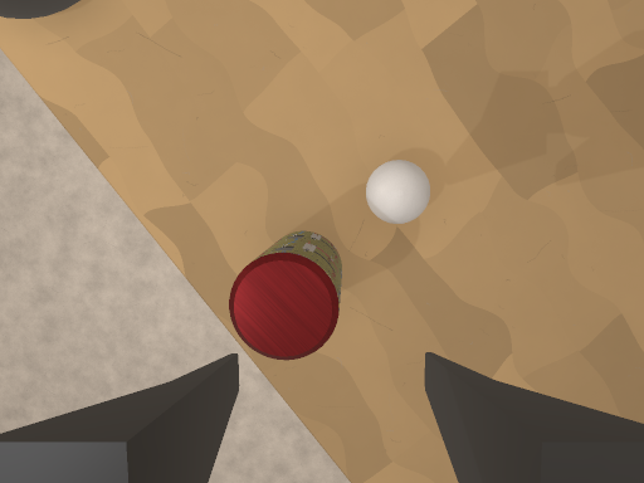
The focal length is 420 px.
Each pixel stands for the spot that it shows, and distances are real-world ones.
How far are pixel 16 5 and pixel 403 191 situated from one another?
34.3 cm

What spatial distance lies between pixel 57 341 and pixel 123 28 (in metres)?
1.337

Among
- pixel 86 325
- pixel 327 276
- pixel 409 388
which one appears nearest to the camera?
pixel 327 276

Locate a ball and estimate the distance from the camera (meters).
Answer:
[398, 191], 0.304 meters

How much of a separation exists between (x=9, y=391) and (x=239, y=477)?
0.822m

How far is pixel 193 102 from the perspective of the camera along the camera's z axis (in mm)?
353

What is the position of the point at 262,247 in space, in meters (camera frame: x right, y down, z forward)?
(-0.052, 0.005, 0.366)

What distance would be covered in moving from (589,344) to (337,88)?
303 mm

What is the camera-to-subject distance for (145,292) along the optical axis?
1.329 meters

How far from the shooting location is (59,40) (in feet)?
1.159

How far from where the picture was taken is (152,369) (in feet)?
4.471

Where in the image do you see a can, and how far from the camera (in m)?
(288, 297), 0.244 m

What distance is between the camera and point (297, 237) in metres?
0.316

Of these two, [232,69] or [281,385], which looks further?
[281,385]

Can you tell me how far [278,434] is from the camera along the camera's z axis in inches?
53.76

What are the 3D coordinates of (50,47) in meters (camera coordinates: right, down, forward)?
(-0.229, -0.164, 0.354)

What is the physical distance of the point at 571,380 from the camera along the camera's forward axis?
0.365 m

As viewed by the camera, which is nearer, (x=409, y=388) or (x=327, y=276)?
(x=327, y=276)

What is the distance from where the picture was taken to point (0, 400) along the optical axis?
1.414m
